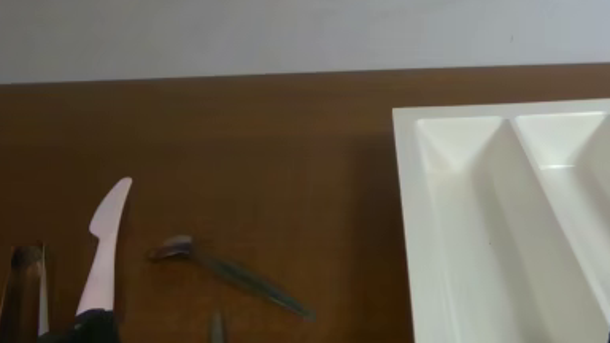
If one arm comes in from the left edge of the photo and another from the right, which arm is farther from the shiny metal utensil @ (x=178, y=246), right or left?
=> right
If the image gets a direction arrow showing which way the gripper must move to reach the knife @ (x=97, y=296), does it point right or left?
=> left
